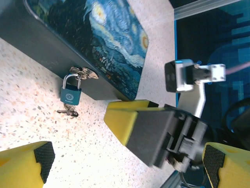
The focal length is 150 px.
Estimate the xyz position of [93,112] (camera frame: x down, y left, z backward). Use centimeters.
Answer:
(3.1, 5.3, -25.9)

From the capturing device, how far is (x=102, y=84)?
19.1cm

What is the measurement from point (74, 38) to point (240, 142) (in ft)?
0.696

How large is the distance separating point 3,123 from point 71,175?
11.8 centimetres

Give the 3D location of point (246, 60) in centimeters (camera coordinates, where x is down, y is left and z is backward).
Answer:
(-13.0, -47.6, -58.9)

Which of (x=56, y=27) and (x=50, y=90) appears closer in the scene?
(x=56, y=27)

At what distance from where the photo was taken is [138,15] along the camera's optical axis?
40.6 cm

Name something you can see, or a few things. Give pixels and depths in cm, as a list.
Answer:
- speckled table (31,78): 17.8 cm
- Starry Night tin (113,39): 19.0 cm
- latch (82,73): 17.3 cm

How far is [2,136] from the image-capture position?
15.3cm

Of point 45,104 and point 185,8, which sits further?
point 185,8

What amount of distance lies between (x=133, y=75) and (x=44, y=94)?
124 millimetres

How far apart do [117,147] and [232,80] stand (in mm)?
565

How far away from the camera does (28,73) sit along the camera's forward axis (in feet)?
0.577

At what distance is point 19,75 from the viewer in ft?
0.551

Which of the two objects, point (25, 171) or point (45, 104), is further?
point (45, 104)

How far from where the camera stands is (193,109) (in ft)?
0.602

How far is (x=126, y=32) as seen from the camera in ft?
0.701

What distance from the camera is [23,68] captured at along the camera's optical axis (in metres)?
0.171
